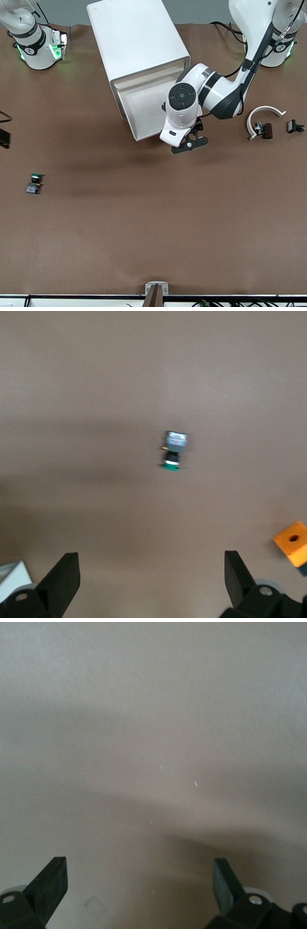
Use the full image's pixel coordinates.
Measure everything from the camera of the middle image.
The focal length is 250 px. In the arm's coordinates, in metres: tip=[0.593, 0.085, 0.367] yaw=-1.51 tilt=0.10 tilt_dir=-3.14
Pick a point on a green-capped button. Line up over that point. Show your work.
Green-capped button: at (173, 450)
Where the gripper would land: (162, 456)
Gap right in the image ≈ 0.023 m
Gap up in the image ≈ 0.015 m
Image right, in the arm's axes = (cos(yaw), sin(yaw)) = (cos(-1.51), sin(-1.51)) = (0.061, -0.998)
Image up, in the arm's axes = (-sin(yaw), cos(yaw)) = (0.998, 0.061)
Move = gap right × image right + gap up × image up = 0.023 × (0.061, -0.998) + 0.015 × (0.998, 0.061) = (0.016, -0.022) m
New position = tip + move = (0.593, 0.085) + (0.016, -0.022) = (0.609, 0.063) m
Distance to move = √(0.016² + (-0.022)²) = 0.027 m
Lined up already (within 0.02 m)? 0.027 ≥ 0.02, so no
